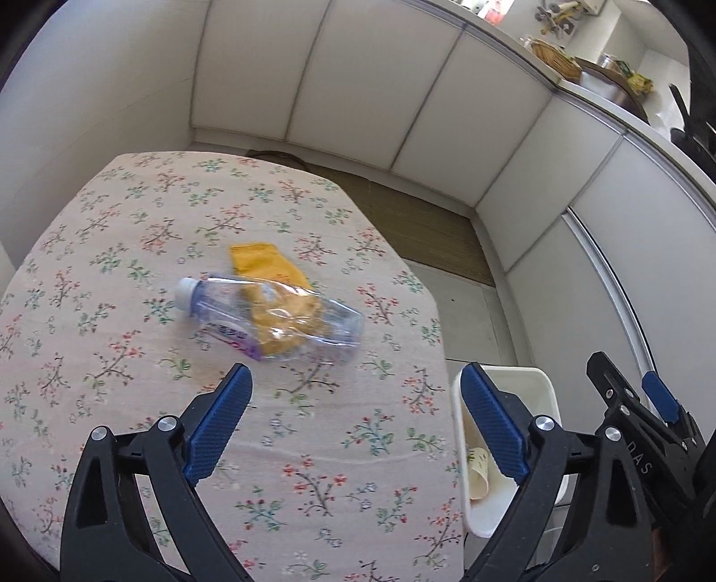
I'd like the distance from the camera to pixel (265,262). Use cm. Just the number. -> 30.0
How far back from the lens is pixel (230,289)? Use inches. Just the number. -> 9.7
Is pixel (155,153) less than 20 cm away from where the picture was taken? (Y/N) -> N
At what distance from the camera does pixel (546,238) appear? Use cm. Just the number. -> 67.2
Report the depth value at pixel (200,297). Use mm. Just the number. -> 218
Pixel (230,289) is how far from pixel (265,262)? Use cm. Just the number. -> 6.4
